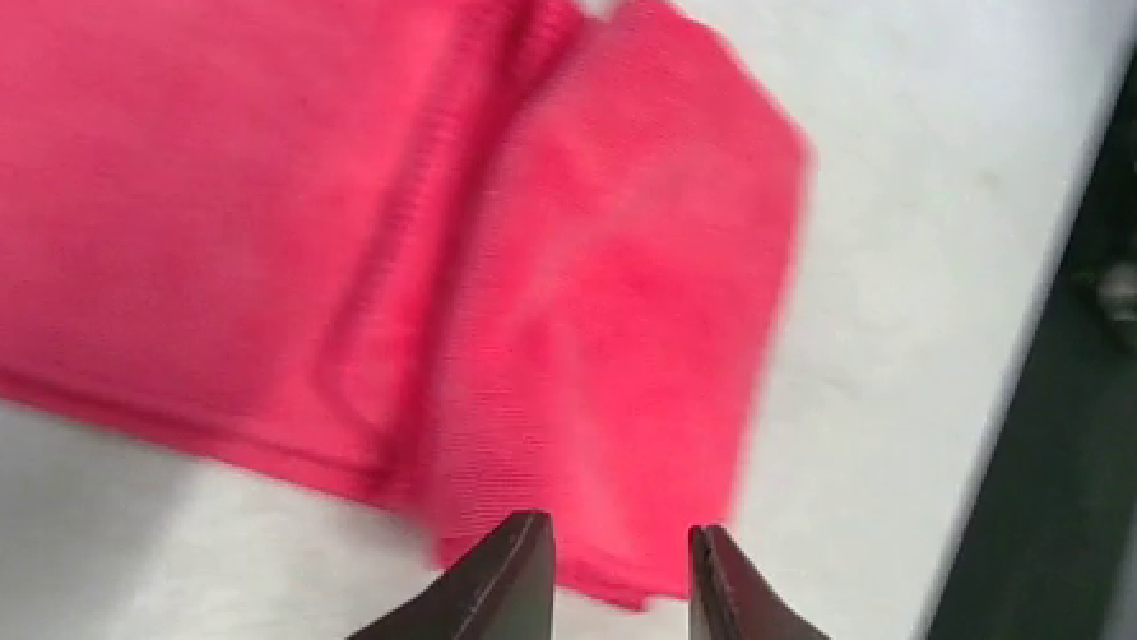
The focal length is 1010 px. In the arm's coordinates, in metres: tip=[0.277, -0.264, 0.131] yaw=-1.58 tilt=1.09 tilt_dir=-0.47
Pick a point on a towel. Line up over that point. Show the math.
Towel: pixel (223, 172)
Where the gripper would land: (314, 509)
Gap right in the picture ≈ -0.025 m
Gap up in the picture ≈ 0.077 m
Picture right, in the arm's axes = (cos(yaw), sin(yaw)) = (cos(-1.58), sin(-1.58)) = (-0.009, -1.000)
Picture up, in the arm's axes = (-sin(yaw), cos(yaw)) = (1.000, -0.009)
Move = gap right × picture right + gap up × picture up = -0.025 × (-0.009, -1.000) + 0.077 × (1.000, -0.009) = (0.077, 0.024) m
Target = tip + move = (0.277, -0.264) + (0.077, 0.024) = (0.354, -0.240) m
Length of the move = √(0.077² + 0.024²) = 0.081 m
Lined up to begin with (within 0.02 m)? 0.081 ≥ 0.02, so no
